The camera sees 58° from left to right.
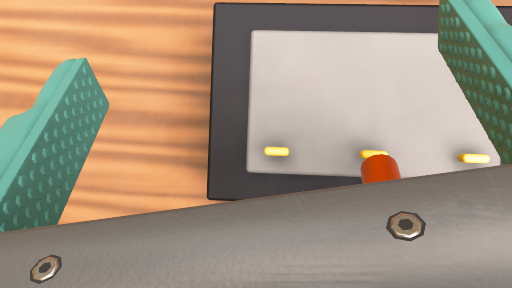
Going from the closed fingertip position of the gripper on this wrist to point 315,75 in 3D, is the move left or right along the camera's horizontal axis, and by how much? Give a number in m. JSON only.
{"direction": "right", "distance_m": 0.028}

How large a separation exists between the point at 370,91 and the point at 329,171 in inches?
1.69

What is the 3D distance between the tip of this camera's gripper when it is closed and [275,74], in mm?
77

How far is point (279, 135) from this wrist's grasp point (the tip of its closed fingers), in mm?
80

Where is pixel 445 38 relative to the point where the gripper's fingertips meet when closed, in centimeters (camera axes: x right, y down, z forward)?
(5.4, -0.1, -1.5)

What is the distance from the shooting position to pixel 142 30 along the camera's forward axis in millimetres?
284

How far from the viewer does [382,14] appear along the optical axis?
0.227 metres

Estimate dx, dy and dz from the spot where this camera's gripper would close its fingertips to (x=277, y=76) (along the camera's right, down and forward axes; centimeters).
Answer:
(0.9, -0.3, 7.6)

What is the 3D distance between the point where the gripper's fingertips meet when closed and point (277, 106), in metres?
0.077

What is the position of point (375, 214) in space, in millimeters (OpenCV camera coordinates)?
(16, 9, 62)

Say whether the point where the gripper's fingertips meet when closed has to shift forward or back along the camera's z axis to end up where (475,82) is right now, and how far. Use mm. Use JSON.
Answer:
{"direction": "back", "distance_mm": 35}

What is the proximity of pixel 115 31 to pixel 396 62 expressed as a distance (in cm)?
16.9

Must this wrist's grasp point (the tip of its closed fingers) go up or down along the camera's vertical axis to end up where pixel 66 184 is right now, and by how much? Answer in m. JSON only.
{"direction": "down", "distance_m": 0.041}

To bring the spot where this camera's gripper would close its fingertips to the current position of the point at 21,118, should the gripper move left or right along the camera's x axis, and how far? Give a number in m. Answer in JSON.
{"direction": "left", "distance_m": 0.065}

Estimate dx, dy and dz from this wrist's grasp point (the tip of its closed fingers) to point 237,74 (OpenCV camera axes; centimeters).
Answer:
(-1.0, -0.5, 8.2)

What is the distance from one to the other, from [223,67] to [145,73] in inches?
2.85

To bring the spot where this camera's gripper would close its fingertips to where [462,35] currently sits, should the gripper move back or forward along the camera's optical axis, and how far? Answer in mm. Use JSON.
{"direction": "back", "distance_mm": 29}

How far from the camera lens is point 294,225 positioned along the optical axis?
0.063 meters

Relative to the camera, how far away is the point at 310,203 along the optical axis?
0.216ft

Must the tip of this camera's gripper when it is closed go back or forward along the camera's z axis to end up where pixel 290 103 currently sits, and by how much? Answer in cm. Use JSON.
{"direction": "forward", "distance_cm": 7.5}
